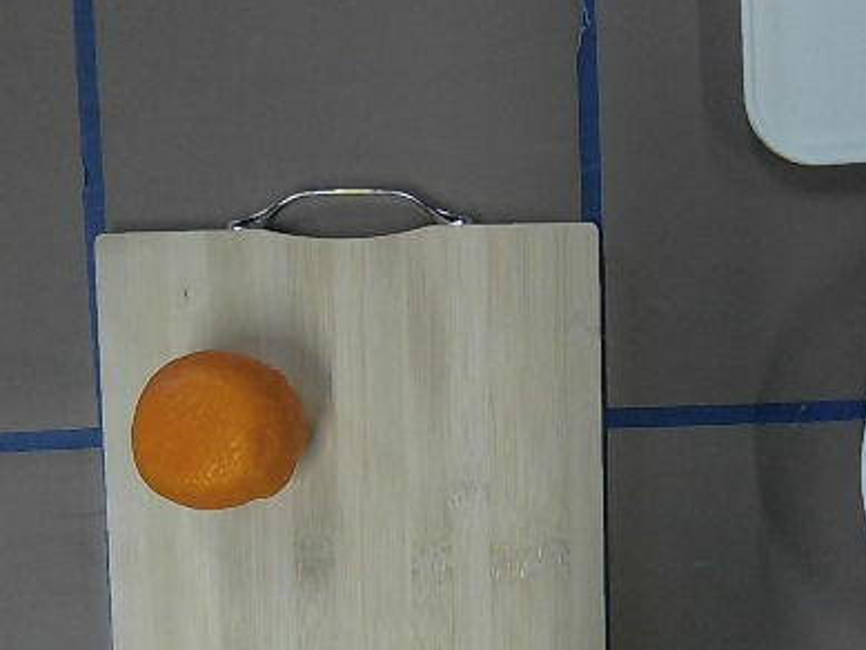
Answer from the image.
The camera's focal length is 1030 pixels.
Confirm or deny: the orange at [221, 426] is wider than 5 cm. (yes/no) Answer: yes
